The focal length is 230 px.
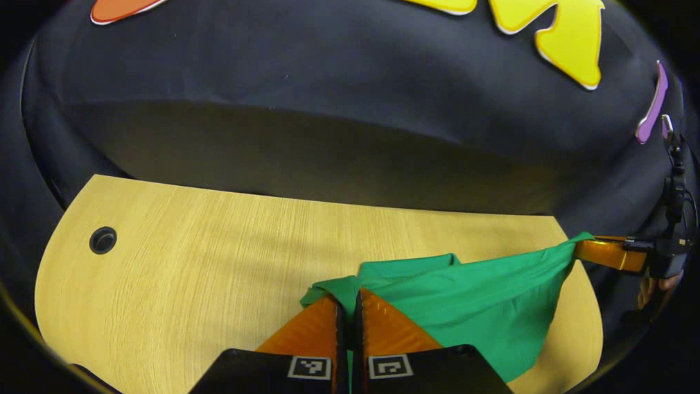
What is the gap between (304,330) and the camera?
0.08m

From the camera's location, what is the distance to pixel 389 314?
9.7 centimetres

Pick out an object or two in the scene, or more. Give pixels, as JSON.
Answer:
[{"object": "counter", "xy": [193, 250]}]

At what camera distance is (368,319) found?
91mm

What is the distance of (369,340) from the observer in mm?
71
